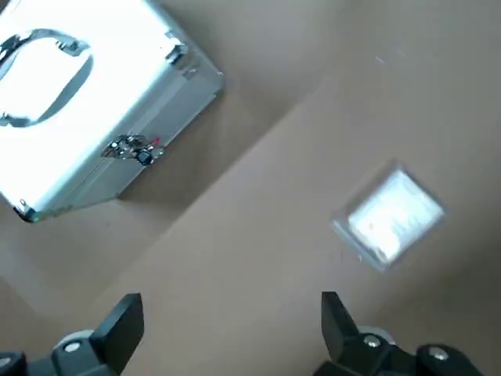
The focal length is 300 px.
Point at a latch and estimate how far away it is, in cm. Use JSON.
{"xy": [127, 146], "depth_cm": 32.1}
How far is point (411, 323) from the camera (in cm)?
41.5
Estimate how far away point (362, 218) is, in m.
0.396
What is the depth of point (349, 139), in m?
0.396
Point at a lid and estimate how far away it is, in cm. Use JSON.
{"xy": [122, 33], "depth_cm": 27.2}
